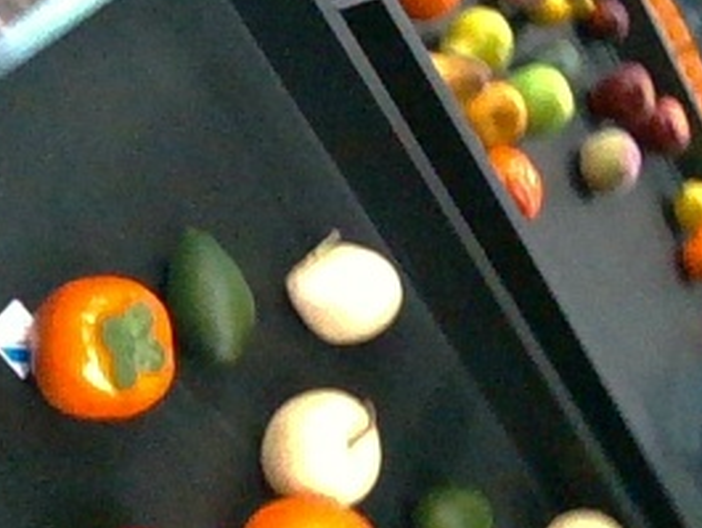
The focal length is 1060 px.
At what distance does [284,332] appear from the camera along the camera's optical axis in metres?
0.811

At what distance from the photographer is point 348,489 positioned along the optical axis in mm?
729

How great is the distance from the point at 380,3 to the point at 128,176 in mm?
359

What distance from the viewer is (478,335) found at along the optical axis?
1.009m

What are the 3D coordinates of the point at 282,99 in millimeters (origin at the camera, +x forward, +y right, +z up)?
(905, -60, 139)

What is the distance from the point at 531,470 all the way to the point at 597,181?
0.509m

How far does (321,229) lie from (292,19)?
174 mm

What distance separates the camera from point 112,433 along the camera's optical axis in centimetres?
63.5

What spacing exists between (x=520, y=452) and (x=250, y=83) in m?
0.466

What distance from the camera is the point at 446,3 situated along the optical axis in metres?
1.138

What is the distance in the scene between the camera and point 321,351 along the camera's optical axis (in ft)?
2.779

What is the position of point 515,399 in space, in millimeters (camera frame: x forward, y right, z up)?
(1040, 158, -132)

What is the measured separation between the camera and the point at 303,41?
889 millimetres

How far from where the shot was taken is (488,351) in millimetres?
1016

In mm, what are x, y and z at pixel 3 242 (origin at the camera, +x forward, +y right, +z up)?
(610, -205, 12)

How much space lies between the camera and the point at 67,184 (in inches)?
26.16

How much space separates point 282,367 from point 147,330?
211mm

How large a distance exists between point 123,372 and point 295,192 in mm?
327
